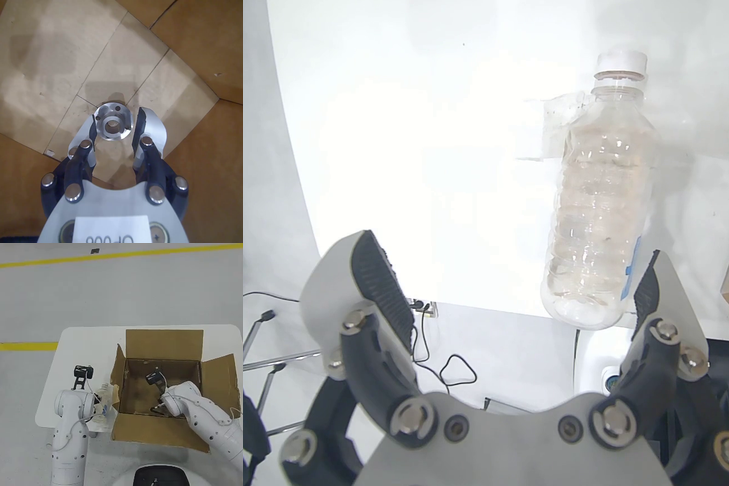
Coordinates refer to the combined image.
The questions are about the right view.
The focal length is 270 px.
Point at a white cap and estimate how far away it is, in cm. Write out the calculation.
Pixel: (622, 62)
Edge pixels: (596, 67), (646, 69)
Size in the image = √((646 − 596)² + (69 − 67)²) = 50 px
True size ≈ 2.8 cm
Distance from the camera = focal length × true size ÷ size in the image = 270 × 2.8 ÷ 50 = 15.1 cm
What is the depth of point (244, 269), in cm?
133.6
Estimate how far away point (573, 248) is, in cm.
18.4
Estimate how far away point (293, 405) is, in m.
1.646
